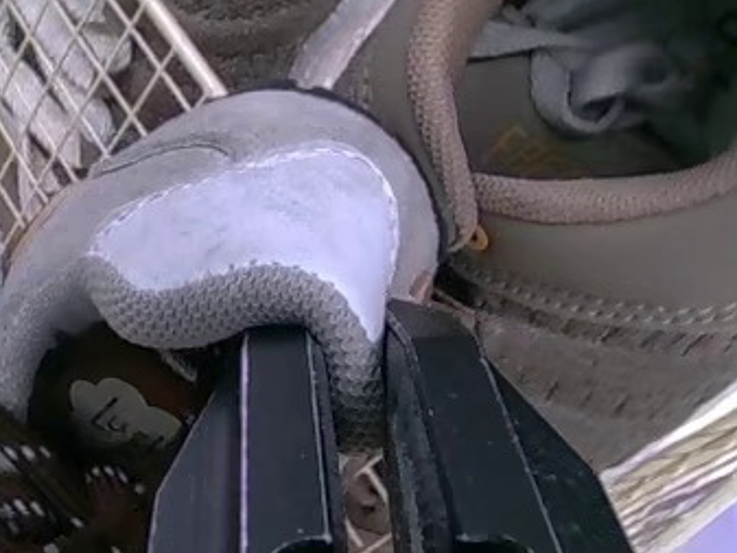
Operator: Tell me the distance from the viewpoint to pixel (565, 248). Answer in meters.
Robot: Approx. 0.121 meters
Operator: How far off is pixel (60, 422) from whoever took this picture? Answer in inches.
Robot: Approx. 4.0 inches
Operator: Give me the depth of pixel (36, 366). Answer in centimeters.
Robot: Approx. 10.0 centimeters
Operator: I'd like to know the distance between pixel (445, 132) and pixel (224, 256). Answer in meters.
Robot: Approx. 0.052 meters
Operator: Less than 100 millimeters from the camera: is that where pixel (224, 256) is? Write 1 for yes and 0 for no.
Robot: 1
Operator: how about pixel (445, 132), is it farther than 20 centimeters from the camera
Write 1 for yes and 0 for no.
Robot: 0
